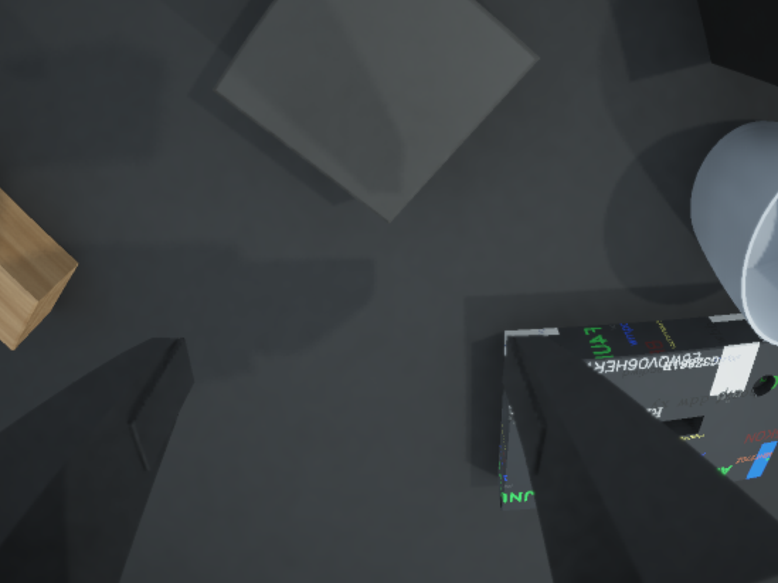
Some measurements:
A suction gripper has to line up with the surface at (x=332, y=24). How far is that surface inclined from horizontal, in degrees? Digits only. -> 0
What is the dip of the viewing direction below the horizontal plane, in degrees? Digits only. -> 59
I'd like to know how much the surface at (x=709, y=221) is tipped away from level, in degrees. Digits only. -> 84
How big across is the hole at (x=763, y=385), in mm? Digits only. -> 10
